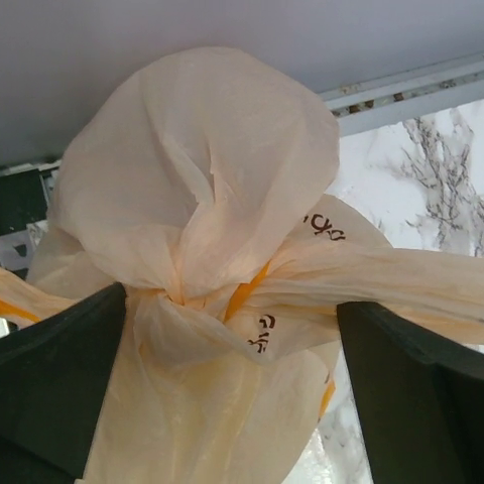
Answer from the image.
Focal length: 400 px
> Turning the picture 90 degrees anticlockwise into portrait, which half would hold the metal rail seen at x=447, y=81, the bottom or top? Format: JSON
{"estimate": "top"}
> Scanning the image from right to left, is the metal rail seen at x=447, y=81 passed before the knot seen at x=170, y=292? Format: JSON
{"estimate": "yes"}
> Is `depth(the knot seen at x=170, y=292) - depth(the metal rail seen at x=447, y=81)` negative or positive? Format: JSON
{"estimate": "negative"}
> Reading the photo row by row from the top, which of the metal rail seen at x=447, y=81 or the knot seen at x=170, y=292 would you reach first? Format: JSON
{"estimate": "the metal rail"}
